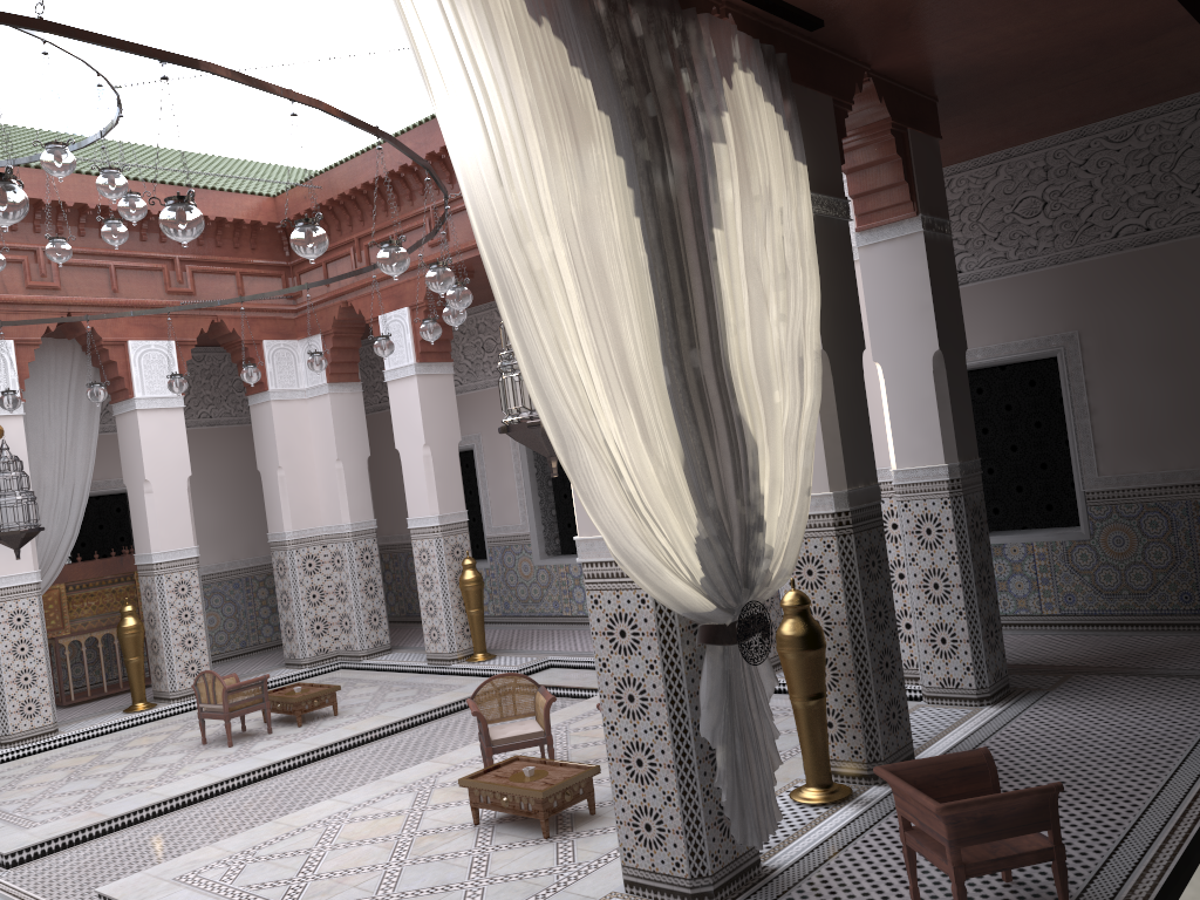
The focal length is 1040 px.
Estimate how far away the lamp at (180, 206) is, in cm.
191.2
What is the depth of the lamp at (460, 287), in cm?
307.6
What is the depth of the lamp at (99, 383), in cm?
419.9
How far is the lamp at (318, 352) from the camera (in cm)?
414.3
